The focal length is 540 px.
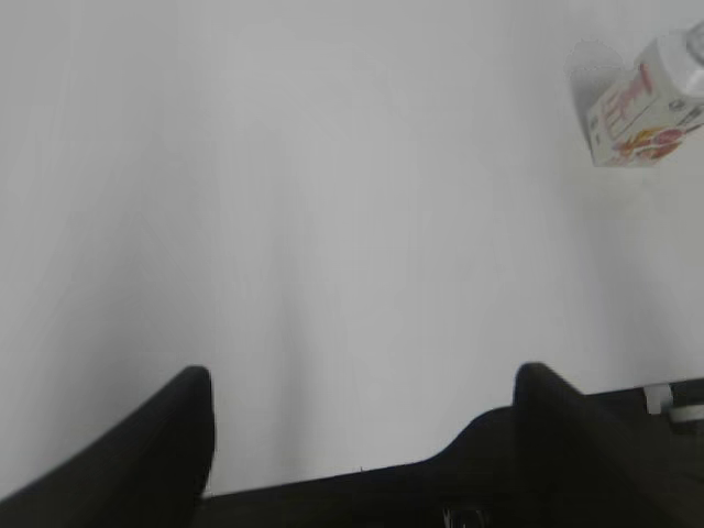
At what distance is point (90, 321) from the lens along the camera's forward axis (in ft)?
1.047

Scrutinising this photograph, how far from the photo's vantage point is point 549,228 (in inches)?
14.74

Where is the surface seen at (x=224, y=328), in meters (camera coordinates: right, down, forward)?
(-0.078, 0.048, 0.323)

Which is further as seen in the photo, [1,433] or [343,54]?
[343,54]

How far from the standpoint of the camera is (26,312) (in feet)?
1.046

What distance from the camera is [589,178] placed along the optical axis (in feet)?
1.300

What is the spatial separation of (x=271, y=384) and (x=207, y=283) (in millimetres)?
76

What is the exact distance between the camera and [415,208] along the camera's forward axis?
37.3 centimetres

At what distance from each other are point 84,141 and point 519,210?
0.306m

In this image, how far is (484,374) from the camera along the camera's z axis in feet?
1.059

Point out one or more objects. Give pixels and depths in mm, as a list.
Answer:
- bottle (646, 105): 350 mm

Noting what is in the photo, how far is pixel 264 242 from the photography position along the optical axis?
351 mm

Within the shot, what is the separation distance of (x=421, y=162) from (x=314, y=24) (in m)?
0.155

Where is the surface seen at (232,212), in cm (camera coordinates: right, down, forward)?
(-8.2, -2.4, 36.0)

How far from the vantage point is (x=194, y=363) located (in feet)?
1.024

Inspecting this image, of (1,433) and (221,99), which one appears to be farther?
(221,99)

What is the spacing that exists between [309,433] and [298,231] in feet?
0.421

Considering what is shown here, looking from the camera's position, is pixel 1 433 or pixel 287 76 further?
pixel 287 76
